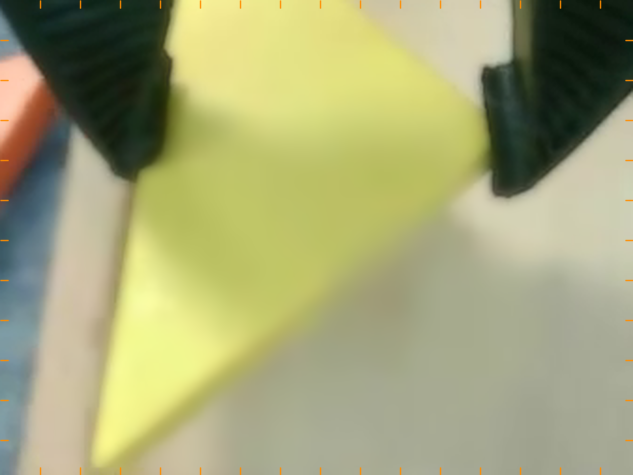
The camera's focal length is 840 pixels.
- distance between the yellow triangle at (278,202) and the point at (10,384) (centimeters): 5.8
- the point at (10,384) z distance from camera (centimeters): 13.5
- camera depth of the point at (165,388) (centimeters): 10.0
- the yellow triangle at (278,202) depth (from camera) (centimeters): 10.9
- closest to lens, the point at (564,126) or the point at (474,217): point at (564,126)
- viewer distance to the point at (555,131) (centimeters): 10.3
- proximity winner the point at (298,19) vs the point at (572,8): point at (572,8)
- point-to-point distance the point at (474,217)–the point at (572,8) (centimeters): 5.8
